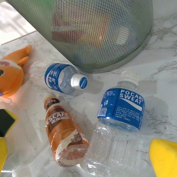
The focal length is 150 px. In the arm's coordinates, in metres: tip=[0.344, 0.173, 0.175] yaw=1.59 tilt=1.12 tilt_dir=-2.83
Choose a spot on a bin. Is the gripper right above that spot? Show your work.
Bin: at (99, 33)
Where the gripper would land: (125, 166)
Gap right in the picture: about 0.008 m (measured in the arm's xy plane; from this camera angle, the point appears left of the landing spot)
Gap up in the picture: about 0.180 m
Picture right, in the arm's axes = (cos(yaw), sin(yaw)) = (cos(1.59), sin(1.59)) = (-0.019, 1.000)
Picture up, in the arm's axes = (-sin(yaw), cos(yaw)) = (-1.000, -0.019)
Move = gap right * picture right + gap up * picture up = 0.008 * (-0.019, 1.000) + 0.180 * (-1.000, -0.019) = (-0.180, 0.005) m
New position = tip + move = (0.344, 0.173) + (-0.180, 0.005) = (0.164, 0.178) m
Length of the move = sqrt((-0.180)^2 + 0.005^2) = 0.180 m
Lined up (within 0.02 m)? 0.180 >= 0.02, so no
